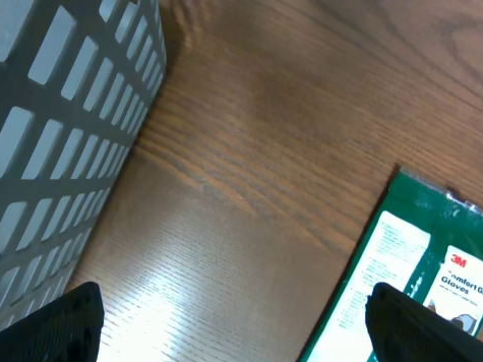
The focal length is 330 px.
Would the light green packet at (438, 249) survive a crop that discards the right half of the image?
no
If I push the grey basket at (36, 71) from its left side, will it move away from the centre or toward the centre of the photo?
toward the centre
